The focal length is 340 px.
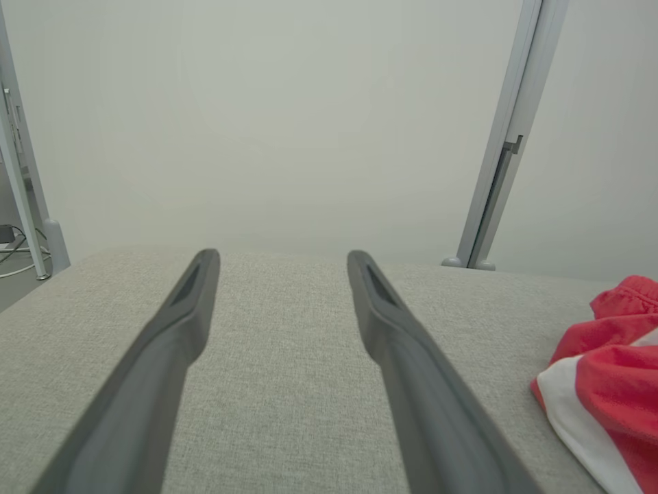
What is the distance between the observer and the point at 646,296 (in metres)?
0.263

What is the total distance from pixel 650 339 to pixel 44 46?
972mm

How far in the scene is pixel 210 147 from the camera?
670mm

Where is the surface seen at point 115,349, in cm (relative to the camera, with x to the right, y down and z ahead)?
(-17.8, 8.7, 26.3)

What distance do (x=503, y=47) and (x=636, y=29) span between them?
0.695 feet

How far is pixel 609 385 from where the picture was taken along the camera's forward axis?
20.5 centimetres

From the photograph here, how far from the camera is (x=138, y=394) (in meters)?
0.059

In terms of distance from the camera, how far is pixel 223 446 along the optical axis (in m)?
0.203

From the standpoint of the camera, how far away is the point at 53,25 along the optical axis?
0.571 m

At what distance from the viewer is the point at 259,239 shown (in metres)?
0.761

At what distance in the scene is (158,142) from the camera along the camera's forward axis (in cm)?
66.9

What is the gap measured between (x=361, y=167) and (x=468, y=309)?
1.301 ft

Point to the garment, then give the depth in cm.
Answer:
(643, 384), 19.8 cm

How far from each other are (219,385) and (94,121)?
69.4cm

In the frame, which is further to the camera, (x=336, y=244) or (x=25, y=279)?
(x=25, y=279)

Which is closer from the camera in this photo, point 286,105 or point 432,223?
point 286,105

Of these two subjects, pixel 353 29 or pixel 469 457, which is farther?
pixel 353 29

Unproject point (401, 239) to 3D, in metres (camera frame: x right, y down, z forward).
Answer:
(0.157, -0.016, 0.743)
